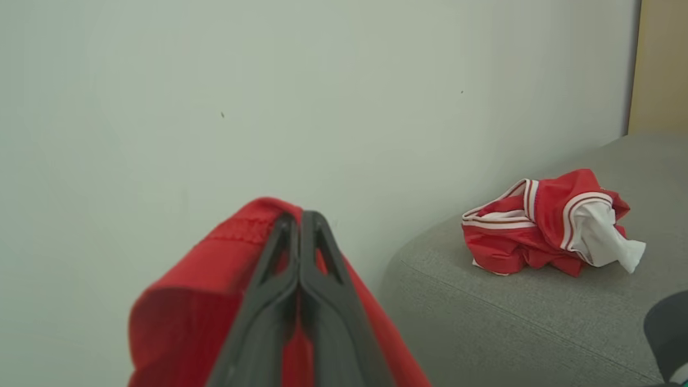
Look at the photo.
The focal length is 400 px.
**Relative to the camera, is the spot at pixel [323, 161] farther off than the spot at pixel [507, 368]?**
Yes

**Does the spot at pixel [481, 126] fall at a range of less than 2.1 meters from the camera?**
Yes

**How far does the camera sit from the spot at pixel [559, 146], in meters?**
1.263 meters

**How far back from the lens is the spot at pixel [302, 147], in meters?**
0.691 meters

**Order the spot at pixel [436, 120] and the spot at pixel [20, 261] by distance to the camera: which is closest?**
The spot at pixel [20, 261]

